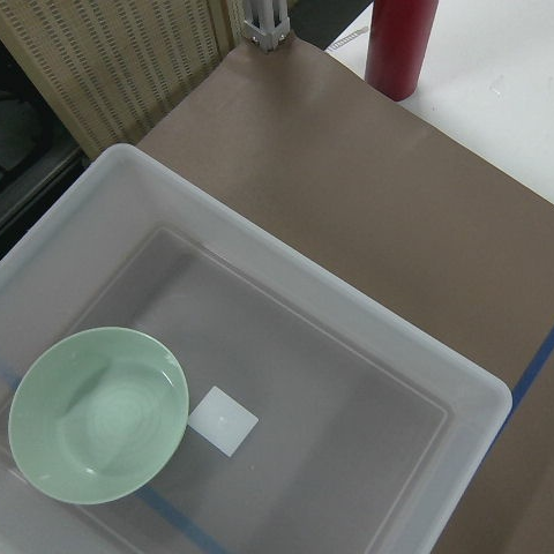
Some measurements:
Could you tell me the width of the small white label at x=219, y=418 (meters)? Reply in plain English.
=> Width-wise, the small white label at x=219, y=418 comes in at 0.044 m.
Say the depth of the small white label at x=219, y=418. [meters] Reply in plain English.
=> The range from the camera to the small white label at x=219, y=418 is 0.413 m.
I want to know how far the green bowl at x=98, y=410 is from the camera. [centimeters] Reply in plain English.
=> From where the picture was taken, the green bowl at x=98, y=410 is about 40.8 cm away.
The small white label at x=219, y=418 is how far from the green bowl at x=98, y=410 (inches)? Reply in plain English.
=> distance from the green bowl at x=98, y=410 to the small white label at x=219, y=418 is roughly 3.6 in
